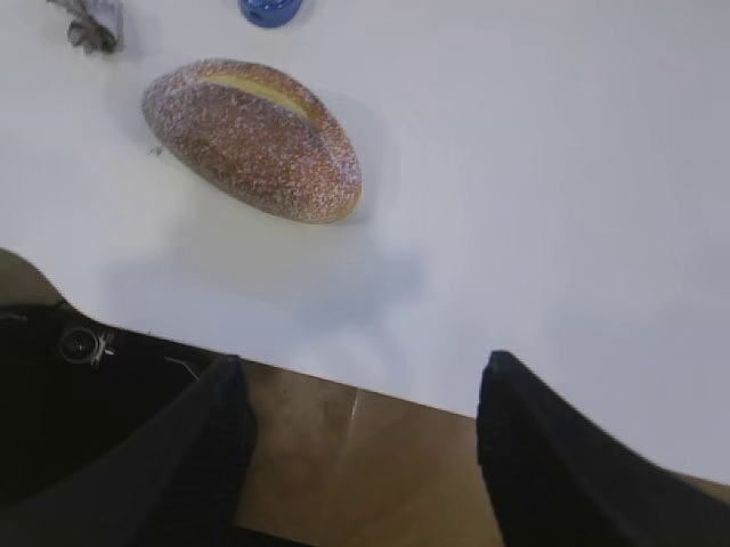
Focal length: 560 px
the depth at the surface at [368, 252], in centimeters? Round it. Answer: 31 centimeters.
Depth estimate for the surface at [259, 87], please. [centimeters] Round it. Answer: 27 centimeters.
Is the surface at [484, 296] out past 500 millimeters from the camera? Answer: No.
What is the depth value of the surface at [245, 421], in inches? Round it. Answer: 5 inches.
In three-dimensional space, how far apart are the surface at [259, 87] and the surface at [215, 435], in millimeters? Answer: 204 millimeters.
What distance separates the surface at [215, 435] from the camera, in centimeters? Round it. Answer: 9 centimeters.
